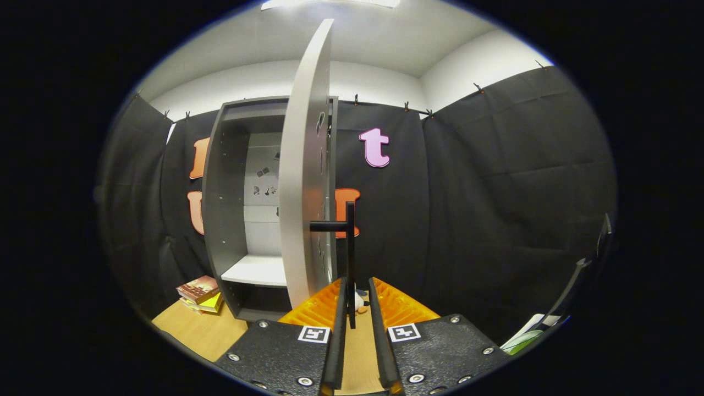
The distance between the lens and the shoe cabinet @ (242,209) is 0.65 metres.
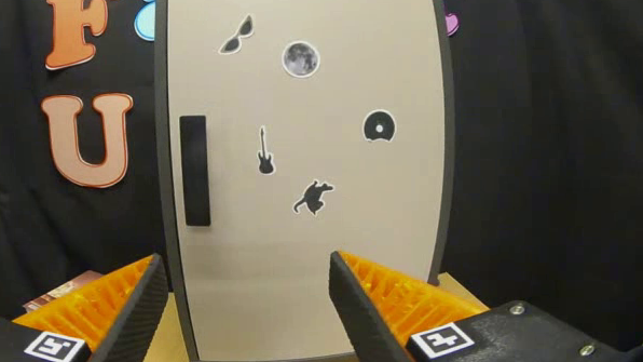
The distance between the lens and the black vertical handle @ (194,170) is 0.38 metres.
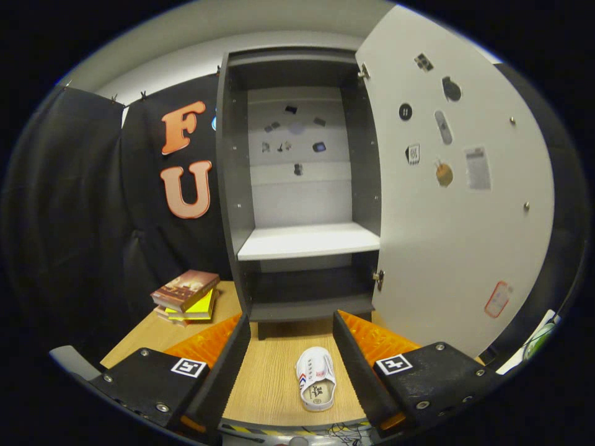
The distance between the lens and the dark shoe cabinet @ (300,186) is 0.68 metres.
